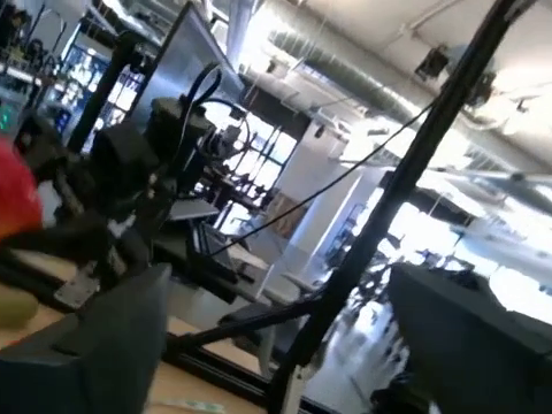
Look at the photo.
> depth check: point (499,262) vs point (489,120), which is farther
point (499,262)
> What distance separates point (323,304) from the camera (centimeters)? Leave out the unit.
68
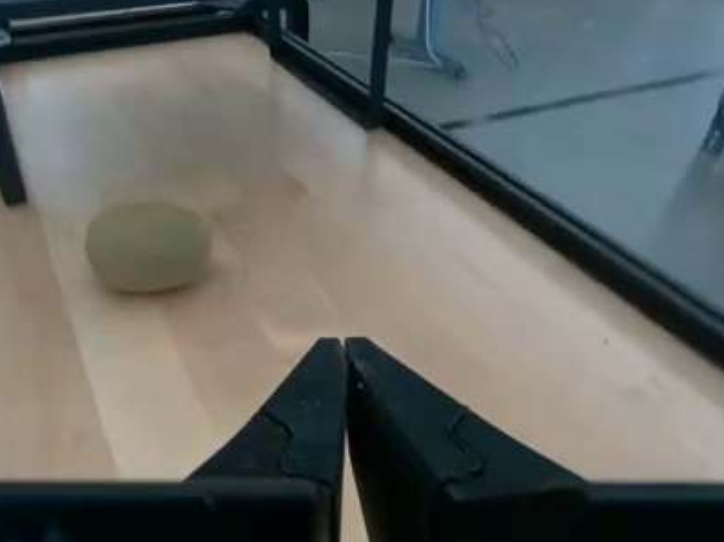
> depth check: point (416,98) vs point (447,425), which is farther
point (416,98)
> What distance separates point (303,133) from the camera (centimeters)? Leave out the unit.
51
